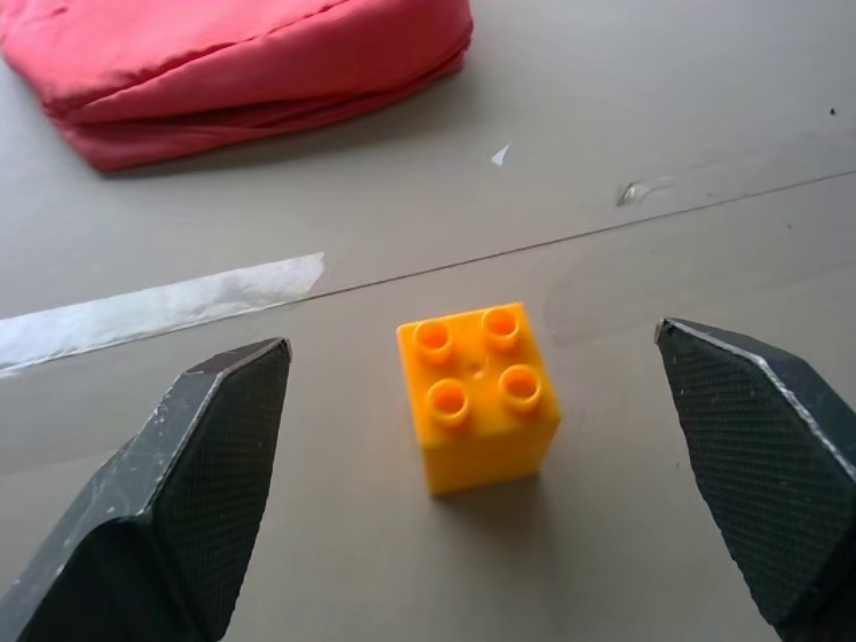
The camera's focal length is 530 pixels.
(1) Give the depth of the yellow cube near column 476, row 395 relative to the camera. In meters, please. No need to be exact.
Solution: 0.12 meters
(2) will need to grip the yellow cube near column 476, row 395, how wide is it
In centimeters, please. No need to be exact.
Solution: 3 centimeters
